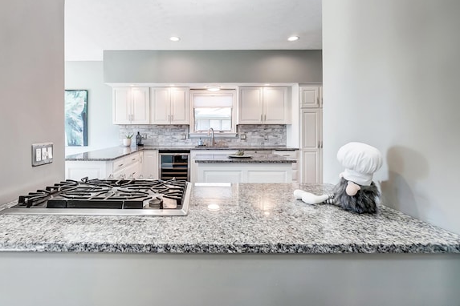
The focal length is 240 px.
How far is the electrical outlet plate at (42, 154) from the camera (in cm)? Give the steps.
Edge pixels: (42, 142), (42, 165)
Physical size: about 11.4 cm
Size in pixels = 165 - 142 = 23 px
Distance from the camera = focal length * physical size / size in pixels = 240 * 11.4 / 23 = 119.0 cm
